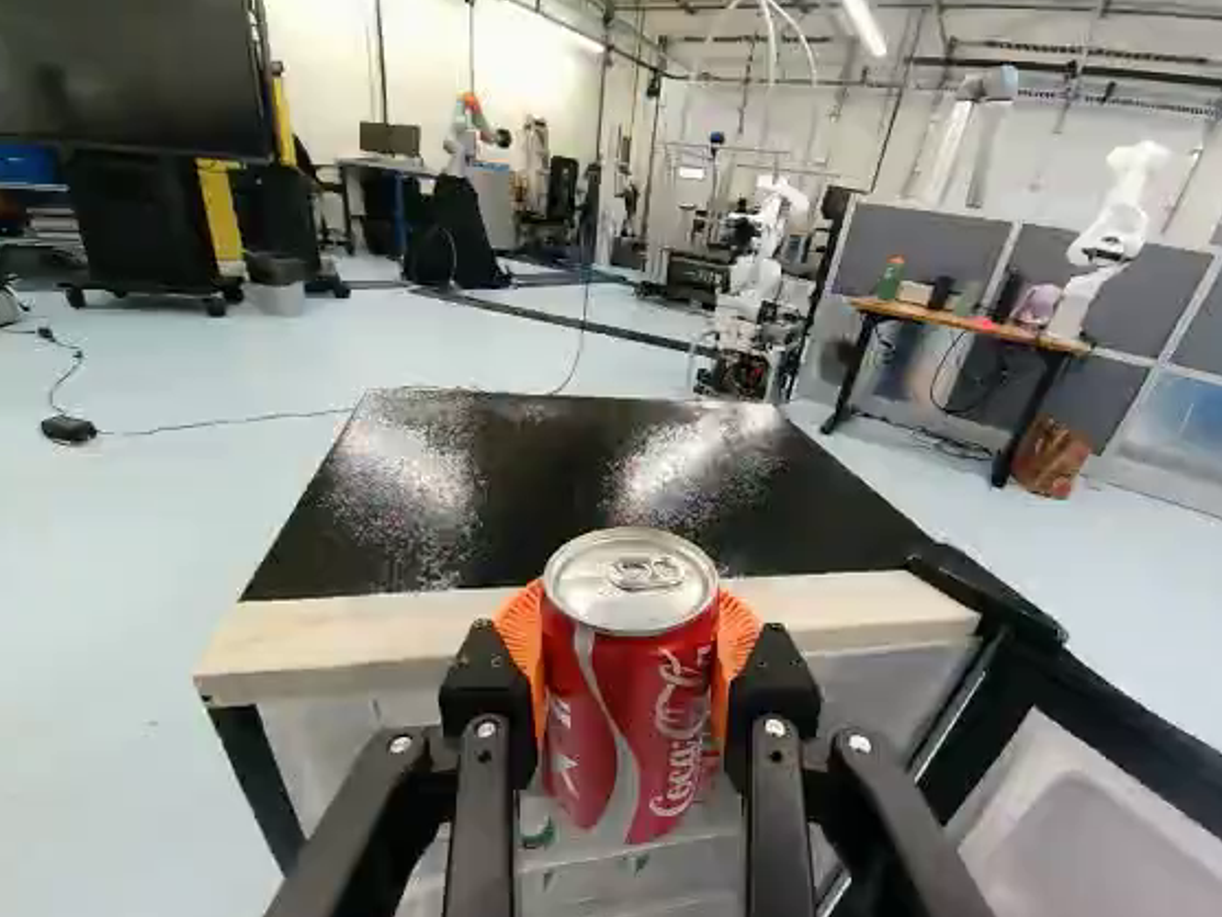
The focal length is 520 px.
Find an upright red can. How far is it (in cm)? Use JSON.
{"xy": [628, 698], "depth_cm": 15.4}
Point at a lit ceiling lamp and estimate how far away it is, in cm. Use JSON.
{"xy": [854, 7], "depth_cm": 532.4}
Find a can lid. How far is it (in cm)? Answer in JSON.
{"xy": [632, 578], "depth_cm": 16.2}
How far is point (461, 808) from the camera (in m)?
0.11
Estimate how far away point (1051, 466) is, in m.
2.65
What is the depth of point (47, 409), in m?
2.11
